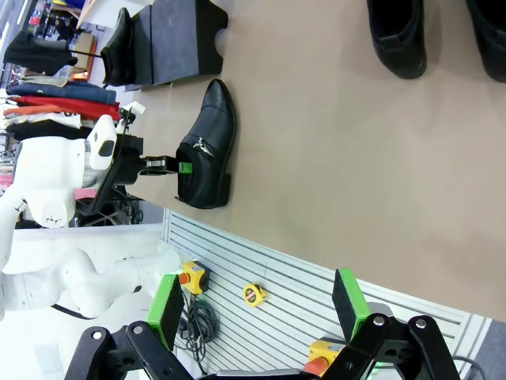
Straight-line distance, the yellow tape measure seen at column 254, row 293 to the black shoe seen at column 396, row 20: 0.67 m.
Of the yellow tape measure seen at column 254, row 293 and the black shoe seen at column 396, row 20, the one nearer the lens is the black shoe.
In reality, the yellow tape measure seen at column 254, row 293 is 0.06 m wide.
